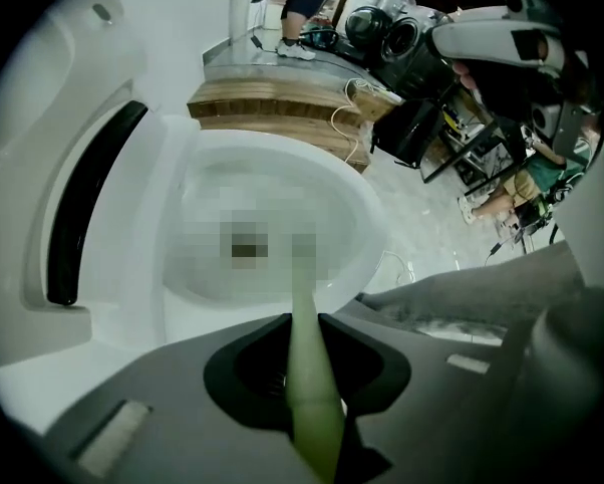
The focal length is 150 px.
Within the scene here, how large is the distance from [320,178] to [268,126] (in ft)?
2.025

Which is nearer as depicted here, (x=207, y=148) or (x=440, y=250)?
(x=207, y=148)

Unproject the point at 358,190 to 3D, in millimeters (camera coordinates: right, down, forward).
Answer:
(115, -105, 289)

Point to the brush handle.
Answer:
[312, 388]

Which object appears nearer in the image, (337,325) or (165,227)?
(337,325)

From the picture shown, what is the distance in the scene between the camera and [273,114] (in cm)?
69.1

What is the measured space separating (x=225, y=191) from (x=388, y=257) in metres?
0.821

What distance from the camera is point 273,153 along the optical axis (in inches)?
10.71

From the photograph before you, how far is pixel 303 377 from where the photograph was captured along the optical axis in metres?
0.064

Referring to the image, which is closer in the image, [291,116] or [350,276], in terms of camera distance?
[350,276]

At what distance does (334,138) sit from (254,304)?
890 mm

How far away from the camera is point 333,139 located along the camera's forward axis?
73.3cm

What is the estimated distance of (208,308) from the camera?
0.566ft

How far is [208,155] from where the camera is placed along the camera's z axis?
246 millimetres

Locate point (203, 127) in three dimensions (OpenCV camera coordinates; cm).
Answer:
(-50.2, -58.5, 58.5)

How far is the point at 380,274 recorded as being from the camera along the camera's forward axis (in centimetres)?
73.7

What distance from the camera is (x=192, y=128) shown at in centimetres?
21.6
